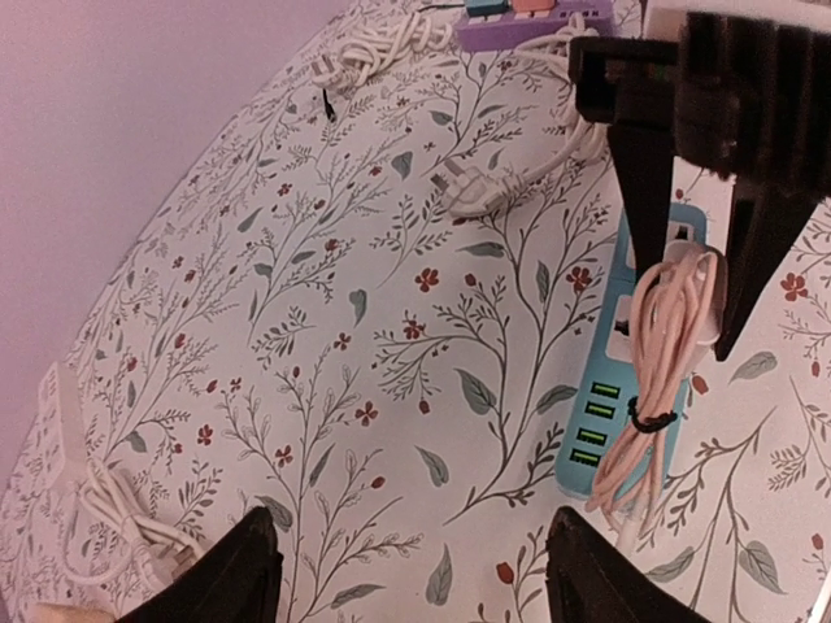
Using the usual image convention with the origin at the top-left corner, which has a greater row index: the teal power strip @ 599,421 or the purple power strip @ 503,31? the teal power strip
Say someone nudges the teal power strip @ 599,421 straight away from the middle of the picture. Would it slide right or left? right
